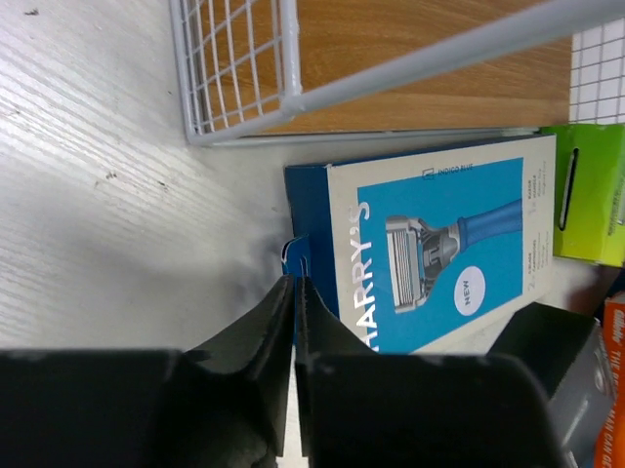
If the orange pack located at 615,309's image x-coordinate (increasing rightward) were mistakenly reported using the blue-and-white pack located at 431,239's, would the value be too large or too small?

too small

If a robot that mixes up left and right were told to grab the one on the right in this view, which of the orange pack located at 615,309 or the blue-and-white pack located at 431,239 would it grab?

the blue-and-white pack

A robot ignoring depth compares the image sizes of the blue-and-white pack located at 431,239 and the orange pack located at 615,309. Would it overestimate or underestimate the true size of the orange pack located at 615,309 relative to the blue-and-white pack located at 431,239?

underestimate

